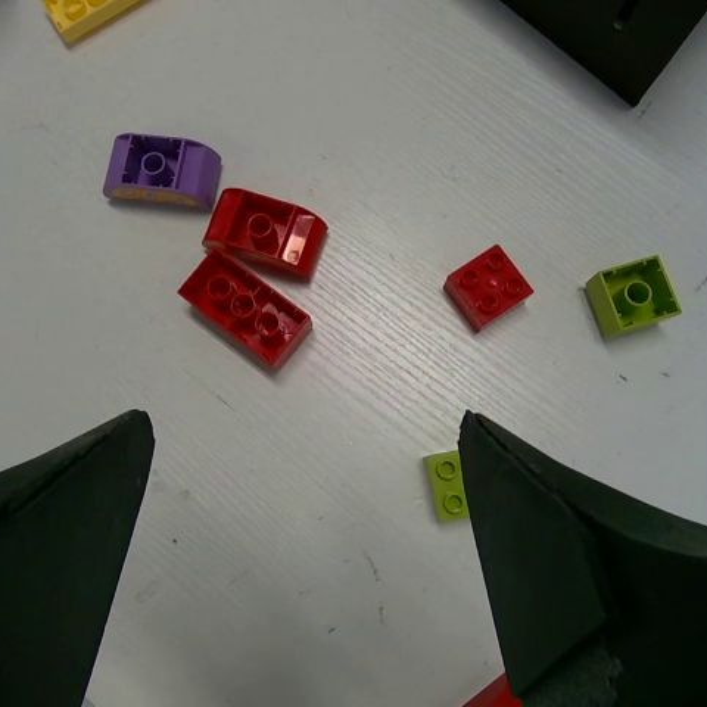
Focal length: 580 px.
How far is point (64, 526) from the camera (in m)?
0.103
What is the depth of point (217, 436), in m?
0.306
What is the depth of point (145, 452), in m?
0.147
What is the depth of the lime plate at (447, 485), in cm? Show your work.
Physical span ≈ 3.3 cm
Edge pixels: (440, 452), (451, 520)
Span in pixels = √((451 − 440)² + (520 − 452)²) = 69 px
Distance = focal length × physical span ÷ span in pixels = 580 × 3.3 ÷ 69 = 27.7 cm
